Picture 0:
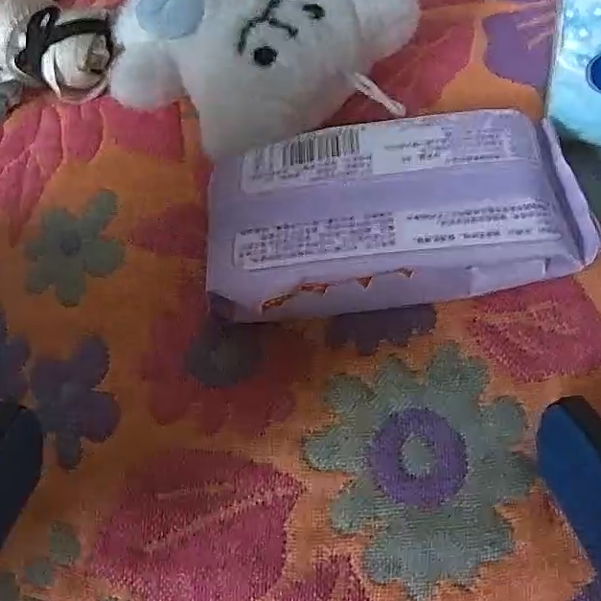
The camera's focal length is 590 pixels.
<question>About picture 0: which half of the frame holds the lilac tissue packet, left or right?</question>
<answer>right</answer>
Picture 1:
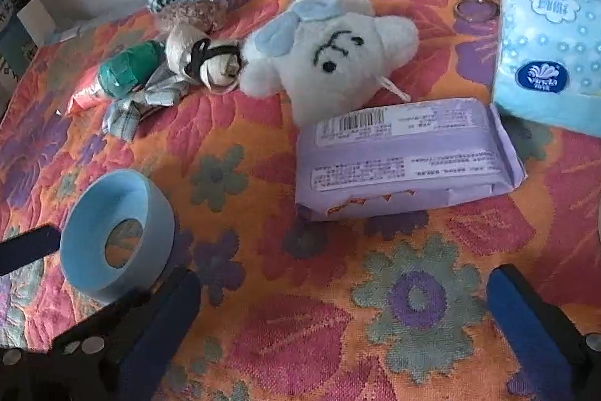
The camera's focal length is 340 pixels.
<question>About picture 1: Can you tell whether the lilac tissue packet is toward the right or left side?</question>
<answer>right</answer>
